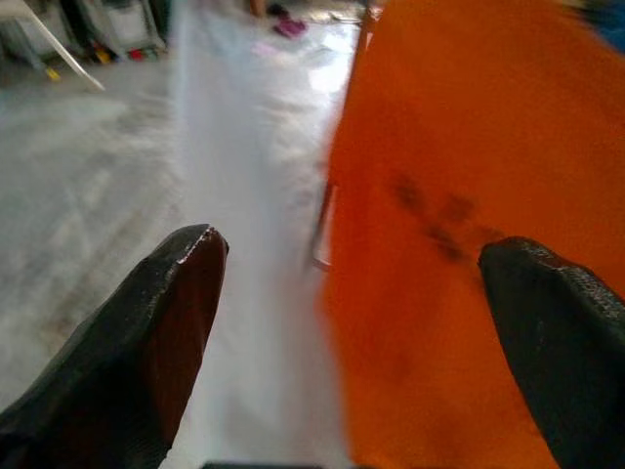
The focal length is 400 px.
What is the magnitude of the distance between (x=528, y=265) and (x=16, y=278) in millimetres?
1235

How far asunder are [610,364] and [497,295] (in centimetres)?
3.5

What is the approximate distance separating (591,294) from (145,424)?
7.8 centimetres

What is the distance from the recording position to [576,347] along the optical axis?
6.6 cm

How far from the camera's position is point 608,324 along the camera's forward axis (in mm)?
62

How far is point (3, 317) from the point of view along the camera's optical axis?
93.5 centimetres

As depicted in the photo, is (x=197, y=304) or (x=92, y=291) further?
(x=92, y=291)

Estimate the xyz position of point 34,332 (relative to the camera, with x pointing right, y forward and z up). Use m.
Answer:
(-0.647, 0.911, -0.236)

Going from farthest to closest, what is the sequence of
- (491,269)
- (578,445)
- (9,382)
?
(9,382) > (491,269) > (578,445)

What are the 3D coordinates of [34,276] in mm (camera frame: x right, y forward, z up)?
(-722, 1017, -117)

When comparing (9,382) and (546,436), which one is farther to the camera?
(9,382)

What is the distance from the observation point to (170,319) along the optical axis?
0.07 meters

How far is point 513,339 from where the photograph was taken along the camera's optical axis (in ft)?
0.29

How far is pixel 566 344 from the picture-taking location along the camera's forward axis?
6.8 cm

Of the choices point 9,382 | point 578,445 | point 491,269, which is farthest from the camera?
point 9,382

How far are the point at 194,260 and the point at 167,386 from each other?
0.95 inches

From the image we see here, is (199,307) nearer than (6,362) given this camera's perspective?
Yes

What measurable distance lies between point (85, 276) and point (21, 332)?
0.18 meters

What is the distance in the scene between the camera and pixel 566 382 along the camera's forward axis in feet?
0.23

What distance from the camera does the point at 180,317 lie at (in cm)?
7.3

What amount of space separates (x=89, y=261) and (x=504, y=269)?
1.16 m

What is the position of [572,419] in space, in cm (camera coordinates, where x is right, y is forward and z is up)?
(4.4, 6.8, -3.3)

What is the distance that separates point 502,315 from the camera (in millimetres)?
93
